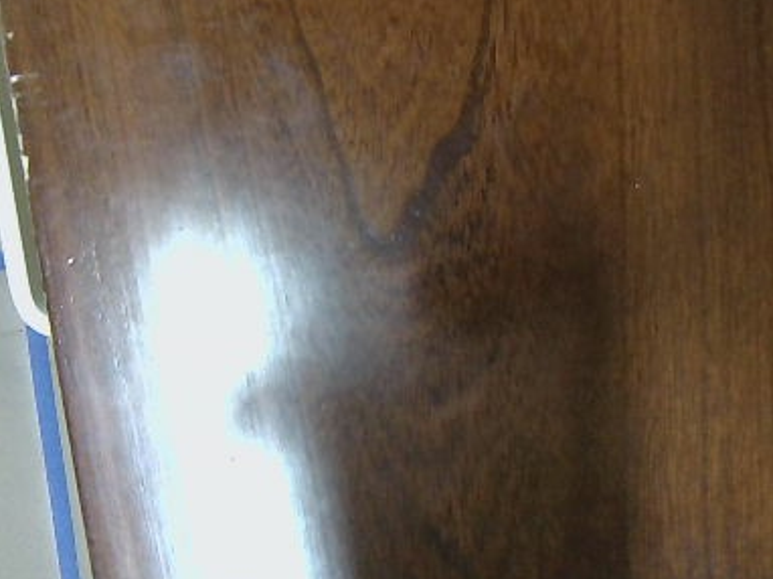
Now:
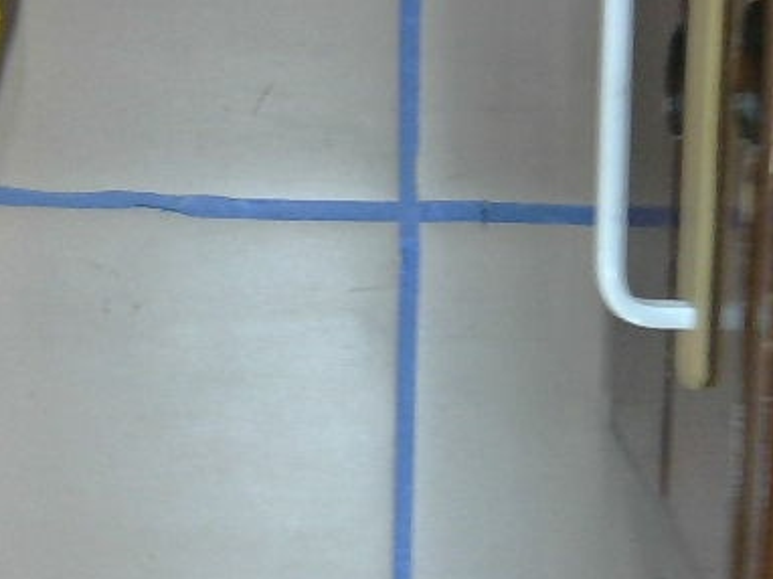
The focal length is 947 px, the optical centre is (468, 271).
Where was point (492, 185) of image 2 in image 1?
hidden
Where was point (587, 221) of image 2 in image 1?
hidden
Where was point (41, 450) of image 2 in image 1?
out of view
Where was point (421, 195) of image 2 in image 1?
hidden
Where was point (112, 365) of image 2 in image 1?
out of view
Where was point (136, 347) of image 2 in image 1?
out of view
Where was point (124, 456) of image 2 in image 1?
out of view
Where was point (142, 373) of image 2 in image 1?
out of view
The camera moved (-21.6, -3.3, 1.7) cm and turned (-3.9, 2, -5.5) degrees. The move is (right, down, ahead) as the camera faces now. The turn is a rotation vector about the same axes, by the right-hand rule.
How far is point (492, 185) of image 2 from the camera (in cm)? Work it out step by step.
Match in image 1: hidden, so can't triangulate
Depth by eye ≈ 46.3 cm
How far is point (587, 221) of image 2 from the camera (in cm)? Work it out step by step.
Match in image 1: hidden, so can't triangulate
Depth by eye ≈ 46.8 cm
